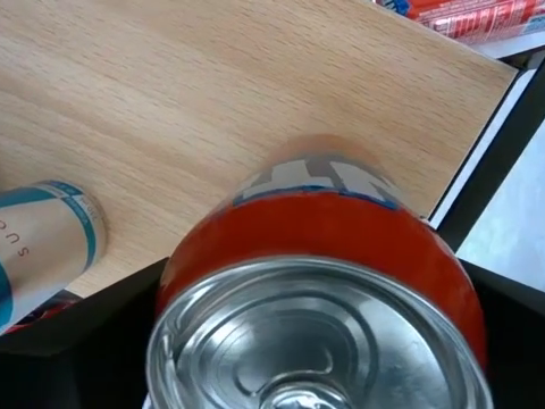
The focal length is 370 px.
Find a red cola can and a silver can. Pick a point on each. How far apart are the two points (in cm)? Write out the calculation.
Red cola can: pixel (320, 307), depth ≈ 7.0 cm
Silver can: pixel (295, 333), depth ≈ 7.2 cm
Offset across the image ≈ 0.7 cm
Depth offset = 7.2 − 7.0 = 0.2 cm
Straight-line distance = √(offset across the image² + depth offset²) = √(0.7² + 0.2²) = 0.7 cm
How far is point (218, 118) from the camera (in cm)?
17.1
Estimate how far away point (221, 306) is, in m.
0.070
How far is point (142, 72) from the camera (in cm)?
16.9
